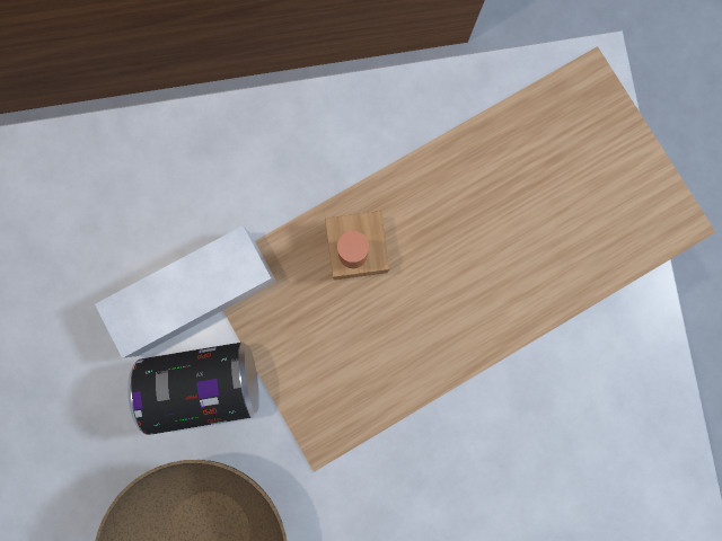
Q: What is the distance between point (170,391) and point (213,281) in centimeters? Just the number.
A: 11.3
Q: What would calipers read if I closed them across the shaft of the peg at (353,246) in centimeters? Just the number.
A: 2.9
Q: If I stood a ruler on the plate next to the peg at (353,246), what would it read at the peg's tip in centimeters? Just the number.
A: 5.9
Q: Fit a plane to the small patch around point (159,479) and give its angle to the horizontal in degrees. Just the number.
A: 61
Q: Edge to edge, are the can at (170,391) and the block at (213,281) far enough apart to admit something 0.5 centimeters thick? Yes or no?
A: yes
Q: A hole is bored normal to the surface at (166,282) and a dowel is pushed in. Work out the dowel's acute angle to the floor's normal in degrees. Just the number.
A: 0
